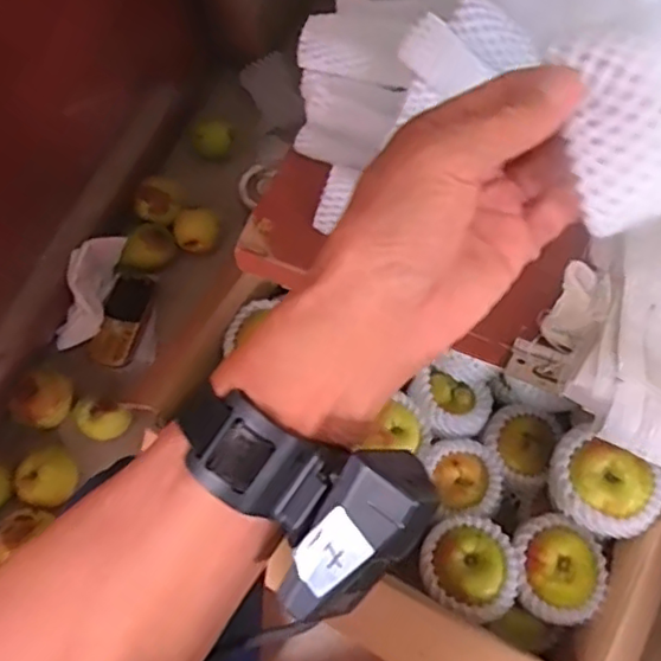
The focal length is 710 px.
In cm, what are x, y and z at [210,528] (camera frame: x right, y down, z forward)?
(-4.6, 7.5, 28.1)

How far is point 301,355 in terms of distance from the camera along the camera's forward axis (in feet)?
0.880

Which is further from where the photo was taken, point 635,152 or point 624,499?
point 624,499

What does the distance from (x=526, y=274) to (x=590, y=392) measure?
0.299 feet

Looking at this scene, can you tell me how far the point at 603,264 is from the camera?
1.515 feet

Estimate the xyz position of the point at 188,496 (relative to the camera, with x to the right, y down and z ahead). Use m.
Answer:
(-0.054, 0.063, 0.279)

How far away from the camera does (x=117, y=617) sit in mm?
280

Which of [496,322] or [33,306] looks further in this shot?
[33,306]

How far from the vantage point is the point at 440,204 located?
0.259 meters

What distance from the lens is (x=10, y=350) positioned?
2.737 ft

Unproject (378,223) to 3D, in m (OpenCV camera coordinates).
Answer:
(0.018, -0.040, 0.260)

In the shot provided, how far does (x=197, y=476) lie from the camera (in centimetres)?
28.2

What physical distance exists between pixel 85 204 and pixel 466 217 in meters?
0.725

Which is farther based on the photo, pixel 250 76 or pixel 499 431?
pixel 250 76

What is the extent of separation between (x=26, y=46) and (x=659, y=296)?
58.5cm

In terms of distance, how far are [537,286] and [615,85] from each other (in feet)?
0.679

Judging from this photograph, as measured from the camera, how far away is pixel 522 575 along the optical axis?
0.591 metres

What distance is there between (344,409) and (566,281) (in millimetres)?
228

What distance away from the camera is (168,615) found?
0.280m

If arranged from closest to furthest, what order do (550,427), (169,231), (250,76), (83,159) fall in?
1. (550,427)
2. (83,159)
3. (169,231)
4. (250,76)

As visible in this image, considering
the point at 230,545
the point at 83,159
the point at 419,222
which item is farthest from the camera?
the point at 83,159

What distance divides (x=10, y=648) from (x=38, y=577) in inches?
1.00

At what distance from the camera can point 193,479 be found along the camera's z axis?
0.282m
